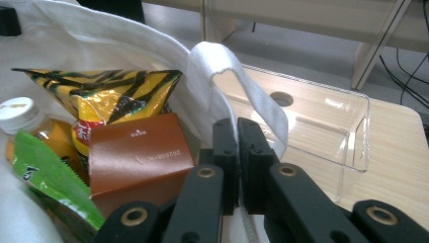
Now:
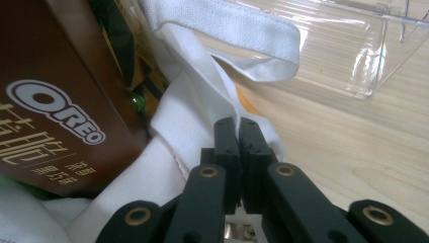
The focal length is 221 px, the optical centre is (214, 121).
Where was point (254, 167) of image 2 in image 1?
on the gripper
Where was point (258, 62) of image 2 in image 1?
hidden
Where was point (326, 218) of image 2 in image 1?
on the gripper
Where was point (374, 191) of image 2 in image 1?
out of view
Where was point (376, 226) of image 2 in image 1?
on the gripper
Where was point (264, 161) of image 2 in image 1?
on the gripper
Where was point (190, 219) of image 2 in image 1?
on the gripper
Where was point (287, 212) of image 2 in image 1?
on the gripper
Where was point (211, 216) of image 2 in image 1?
on the gripper
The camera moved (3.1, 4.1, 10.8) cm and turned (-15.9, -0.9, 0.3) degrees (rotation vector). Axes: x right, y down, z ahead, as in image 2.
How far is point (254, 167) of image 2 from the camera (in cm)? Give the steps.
In image 1: it moves with the camera, so can't triangulate
Depth ≈ 7.8 cm
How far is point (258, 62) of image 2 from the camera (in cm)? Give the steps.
In image 1: hidden, so can't triangulate
Depth ≈ 20.5 cm
